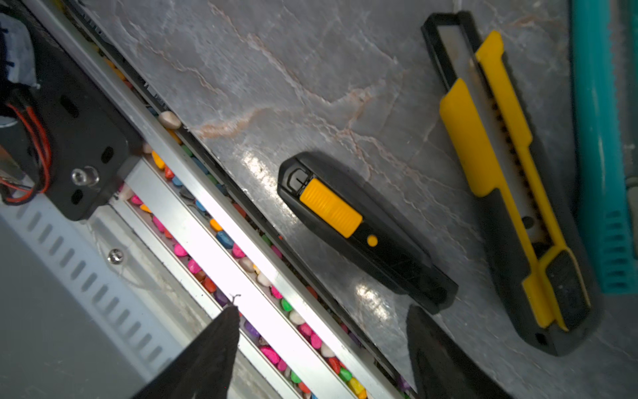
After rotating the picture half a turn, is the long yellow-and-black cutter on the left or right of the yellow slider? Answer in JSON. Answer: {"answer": "left"}
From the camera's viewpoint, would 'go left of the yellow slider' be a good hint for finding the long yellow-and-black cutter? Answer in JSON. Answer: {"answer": "no"}
